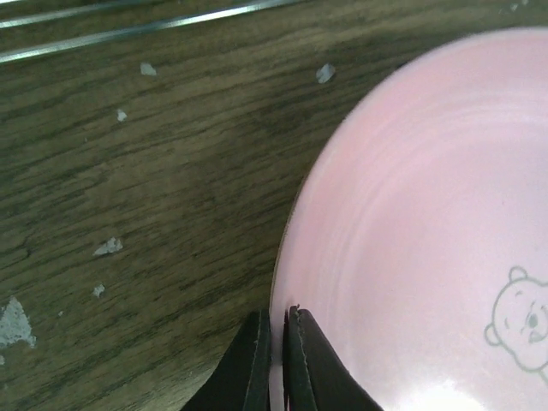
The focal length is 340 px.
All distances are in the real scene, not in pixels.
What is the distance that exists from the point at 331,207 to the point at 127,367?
9.6 cm

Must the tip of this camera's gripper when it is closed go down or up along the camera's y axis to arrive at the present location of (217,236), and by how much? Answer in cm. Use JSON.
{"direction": "up", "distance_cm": 2.3}

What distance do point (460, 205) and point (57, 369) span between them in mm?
165

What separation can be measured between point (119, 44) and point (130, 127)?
37mm

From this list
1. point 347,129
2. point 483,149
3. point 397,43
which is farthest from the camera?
point 397,43

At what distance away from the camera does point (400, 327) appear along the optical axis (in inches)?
4.92

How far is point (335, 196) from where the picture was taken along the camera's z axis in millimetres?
114

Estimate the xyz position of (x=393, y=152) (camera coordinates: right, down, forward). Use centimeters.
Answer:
(4.2, -2.0, 12.3)

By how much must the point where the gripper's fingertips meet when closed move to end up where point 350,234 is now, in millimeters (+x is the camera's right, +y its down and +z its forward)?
(26, -25, 26)

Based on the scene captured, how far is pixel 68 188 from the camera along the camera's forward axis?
129mm

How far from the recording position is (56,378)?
0.393 feet

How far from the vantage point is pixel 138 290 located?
12.8 centimetres

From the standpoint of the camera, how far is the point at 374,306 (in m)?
0.124

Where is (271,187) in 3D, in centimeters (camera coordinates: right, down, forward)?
(-0.2, -0.9, 14.3)

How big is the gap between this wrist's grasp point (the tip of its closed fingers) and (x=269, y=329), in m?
0.014

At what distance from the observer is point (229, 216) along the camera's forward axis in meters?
0.138

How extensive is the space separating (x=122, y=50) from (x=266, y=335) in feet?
0.430

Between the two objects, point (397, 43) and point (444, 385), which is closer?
point (444, 385)

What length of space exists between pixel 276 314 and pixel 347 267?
0.113 ft

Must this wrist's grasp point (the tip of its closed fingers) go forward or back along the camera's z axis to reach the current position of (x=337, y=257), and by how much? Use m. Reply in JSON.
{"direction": "forward", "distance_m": 0.024}

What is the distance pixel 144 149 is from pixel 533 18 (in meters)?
0.212

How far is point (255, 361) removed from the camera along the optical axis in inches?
2.52

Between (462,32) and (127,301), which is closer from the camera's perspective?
(127,301)

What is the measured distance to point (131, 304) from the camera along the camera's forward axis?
127 mm

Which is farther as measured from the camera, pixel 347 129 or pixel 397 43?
pixel 397 43

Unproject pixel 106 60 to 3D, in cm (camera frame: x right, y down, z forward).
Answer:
(-7.1, -6.2, 13.9)

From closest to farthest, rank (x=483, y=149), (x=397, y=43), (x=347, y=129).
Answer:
(x=347, y=129) → (x=483, y=149) → (x=397, y=43)
